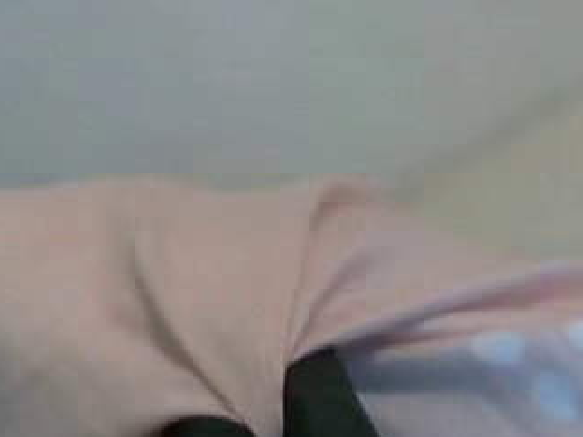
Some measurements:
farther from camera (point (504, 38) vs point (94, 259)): Point (504, 38)
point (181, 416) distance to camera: 8.0 cm
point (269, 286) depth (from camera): 10.3 cm
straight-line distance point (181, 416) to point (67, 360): 2.0 cm
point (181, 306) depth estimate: 9.3 cm
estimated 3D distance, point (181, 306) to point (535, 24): 88.6 cm
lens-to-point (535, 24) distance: 90.0 cm
